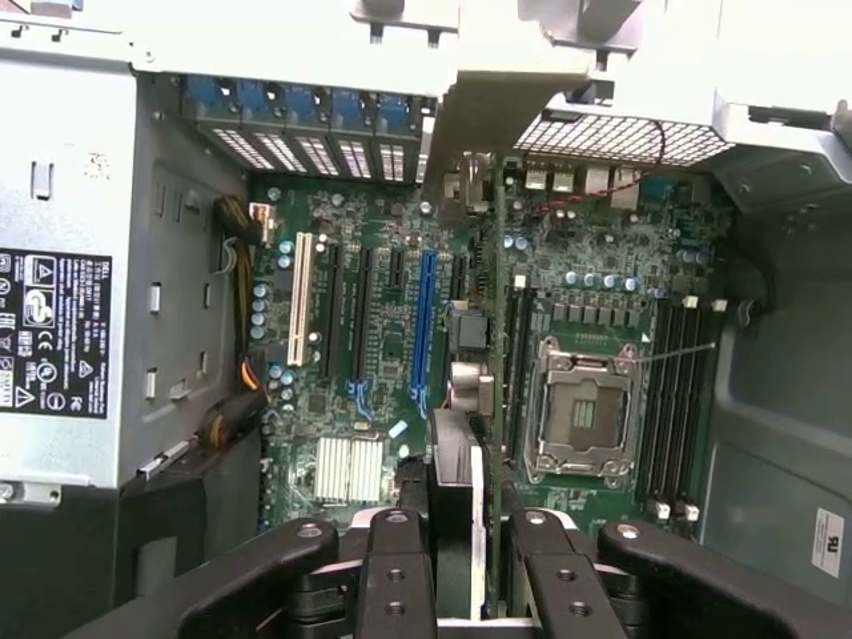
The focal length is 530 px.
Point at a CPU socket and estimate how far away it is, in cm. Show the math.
Pixel: (583, 396)
Edges: (577, 474), (587, 355)
Size in pixels = √((587 − 577)² + (474 − 355)²) = 119 px
Physical size ≈ 8.3 cm
Depth = focal length × physical size ÷ size in pixels = 530 × 8.3 ÷ 119 = 37.0 cm
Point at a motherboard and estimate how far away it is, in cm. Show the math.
Pixel: (374, 313)
Edges: (252, 343), (711, 350)
Size in pixels = √((711 − 252)² + (350 − 343)²) = 459 px
Physical size ≈ 31.2 cm
Depth = focal length × physical size ÷ size in pixels = 530 × 31.2 ÷ 459 = 36.0 cm
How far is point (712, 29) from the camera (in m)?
0.37
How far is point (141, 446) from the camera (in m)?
0.23
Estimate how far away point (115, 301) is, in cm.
20.3
